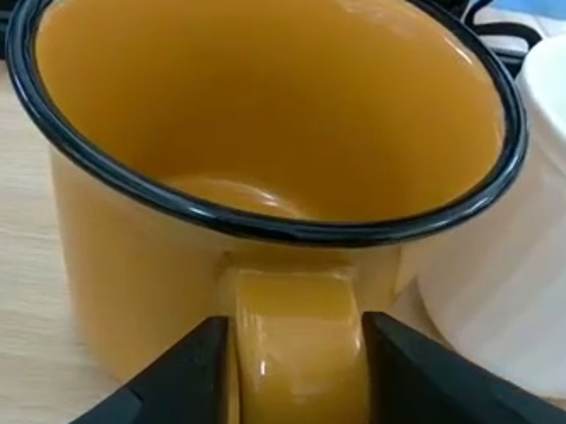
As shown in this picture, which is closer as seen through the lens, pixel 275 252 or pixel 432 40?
pixel 275 252

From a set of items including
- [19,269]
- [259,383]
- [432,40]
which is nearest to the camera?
[259,383]

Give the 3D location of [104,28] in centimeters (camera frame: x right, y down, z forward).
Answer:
(-4.3, -4.4, 13.3)

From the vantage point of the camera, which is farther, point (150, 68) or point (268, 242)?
point (150, 68)

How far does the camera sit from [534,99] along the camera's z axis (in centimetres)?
14.9

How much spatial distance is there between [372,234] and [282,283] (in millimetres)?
17

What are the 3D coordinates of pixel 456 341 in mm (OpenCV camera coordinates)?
(56, 43, 183)

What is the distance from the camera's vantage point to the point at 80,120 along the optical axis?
131mm

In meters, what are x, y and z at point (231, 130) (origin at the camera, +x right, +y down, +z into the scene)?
(-0.017, -0.025, 0.173)

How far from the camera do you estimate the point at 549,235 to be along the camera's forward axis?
0.490ft

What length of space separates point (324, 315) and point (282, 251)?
0.043 ft

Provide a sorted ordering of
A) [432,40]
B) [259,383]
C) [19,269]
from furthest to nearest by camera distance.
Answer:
[19,269], [432,40], [259,383]

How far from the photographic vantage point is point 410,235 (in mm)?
96

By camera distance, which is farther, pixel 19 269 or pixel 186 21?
pixel 19 269

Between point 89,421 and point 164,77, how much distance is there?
0.111 meters

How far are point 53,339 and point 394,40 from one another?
0.127m

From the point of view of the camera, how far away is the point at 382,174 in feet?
0.523

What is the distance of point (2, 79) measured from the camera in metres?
0.307

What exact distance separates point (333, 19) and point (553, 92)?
64 millimetres

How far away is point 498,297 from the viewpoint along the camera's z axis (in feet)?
0.537

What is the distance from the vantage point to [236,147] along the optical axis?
0.579ft

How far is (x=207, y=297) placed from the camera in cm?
10.3

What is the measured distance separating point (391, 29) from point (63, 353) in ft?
0.418
